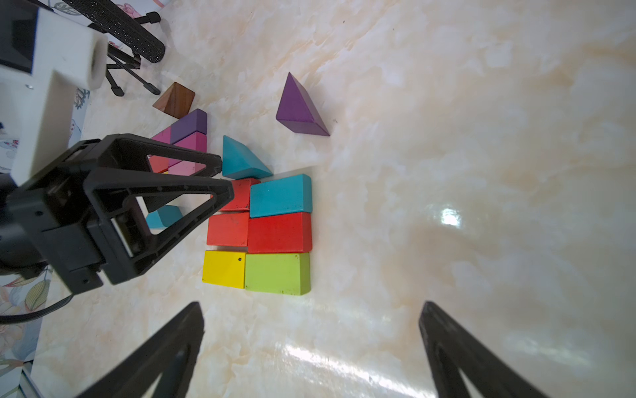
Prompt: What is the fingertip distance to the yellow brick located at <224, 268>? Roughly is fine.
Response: approximately 6 in

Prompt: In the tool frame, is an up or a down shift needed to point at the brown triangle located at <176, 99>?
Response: up

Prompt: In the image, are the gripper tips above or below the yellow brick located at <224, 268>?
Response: below

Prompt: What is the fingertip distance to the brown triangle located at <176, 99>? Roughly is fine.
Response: approximately 13 in

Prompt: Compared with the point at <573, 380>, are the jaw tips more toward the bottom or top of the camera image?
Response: top

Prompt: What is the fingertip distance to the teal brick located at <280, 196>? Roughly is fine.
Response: approximately 5 in

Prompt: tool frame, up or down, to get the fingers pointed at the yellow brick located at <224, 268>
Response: down

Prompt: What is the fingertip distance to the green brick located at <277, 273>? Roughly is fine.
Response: approximately 4 in

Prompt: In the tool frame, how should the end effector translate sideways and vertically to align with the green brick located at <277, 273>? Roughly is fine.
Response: 1 in to the left, then 2 in down

